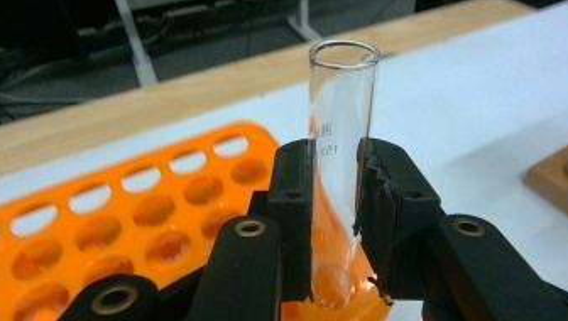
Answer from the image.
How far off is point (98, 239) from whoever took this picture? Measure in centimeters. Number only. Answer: 15.3
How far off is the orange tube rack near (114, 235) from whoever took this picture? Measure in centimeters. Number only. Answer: 15.3
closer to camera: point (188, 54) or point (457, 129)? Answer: point (457, 129)
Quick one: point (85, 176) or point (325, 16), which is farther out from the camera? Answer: point (325, 16)
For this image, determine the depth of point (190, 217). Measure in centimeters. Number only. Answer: 15.6
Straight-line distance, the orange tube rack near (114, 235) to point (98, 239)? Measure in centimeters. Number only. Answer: 0.6
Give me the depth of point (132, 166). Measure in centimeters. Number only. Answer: 17.8
